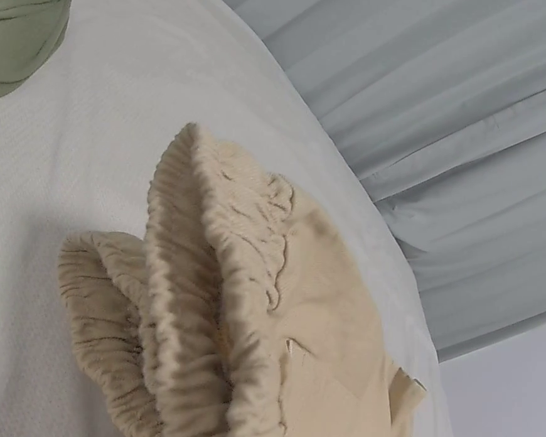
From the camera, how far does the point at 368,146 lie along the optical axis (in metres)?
1.284

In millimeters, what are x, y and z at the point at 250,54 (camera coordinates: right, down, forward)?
(-42, -374, 728)

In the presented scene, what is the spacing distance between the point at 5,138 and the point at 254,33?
3.310ft

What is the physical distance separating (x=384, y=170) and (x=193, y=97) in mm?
1109

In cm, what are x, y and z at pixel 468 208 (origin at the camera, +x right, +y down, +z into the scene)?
(83.4, -7.7, 133.4)

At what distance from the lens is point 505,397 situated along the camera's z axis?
1.564 metres

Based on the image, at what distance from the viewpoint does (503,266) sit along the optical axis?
1496 millimetres

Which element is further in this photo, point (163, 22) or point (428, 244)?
point (428, 244)

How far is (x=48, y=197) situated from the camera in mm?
127

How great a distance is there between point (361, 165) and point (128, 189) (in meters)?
1.240

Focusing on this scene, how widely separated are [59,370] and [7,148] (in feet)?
0.339

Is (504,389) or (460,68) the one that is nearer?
(460,68)

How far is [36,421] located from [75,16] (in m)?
0.284

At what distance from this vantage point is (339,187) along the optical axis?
0.770m

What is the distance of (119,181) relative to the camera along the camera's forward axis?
0.561 feet

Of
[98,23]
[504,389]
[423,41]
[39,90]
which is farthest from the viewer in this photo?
[504,389]

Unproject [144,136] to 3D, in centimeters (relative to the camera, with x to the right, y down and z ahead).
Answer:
(-8.4, -5.8, 21.2)

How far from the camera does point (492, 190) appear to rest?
127.7 cm

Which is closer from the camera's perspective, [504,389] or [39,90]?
[39,90]

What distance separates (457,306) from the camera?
1671 millimetres

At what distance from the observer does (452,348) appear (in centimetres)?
185.9

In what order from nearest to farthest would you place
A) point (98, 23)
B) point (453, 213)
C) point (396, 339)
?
point (98, 23)
point (396, 339)
point (453, 213)

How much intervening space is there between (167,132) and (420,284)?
167.3 cm
